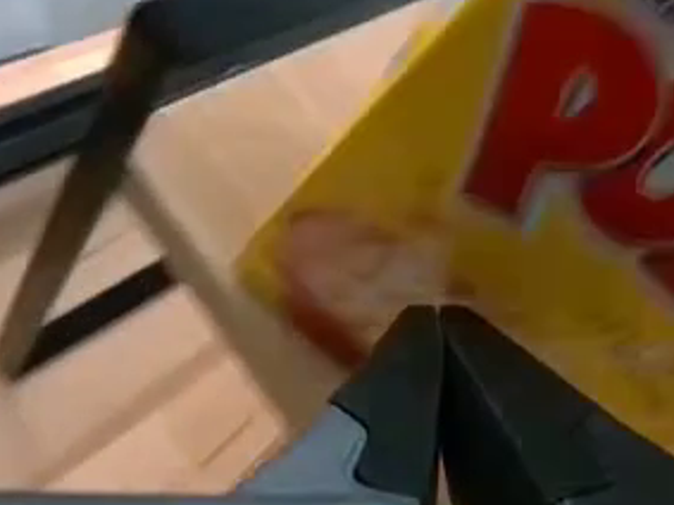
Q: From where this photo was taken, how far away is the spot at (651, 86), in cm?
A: 8.5 cm
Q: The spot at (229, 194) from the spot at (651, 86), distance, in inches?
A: 3.2 in
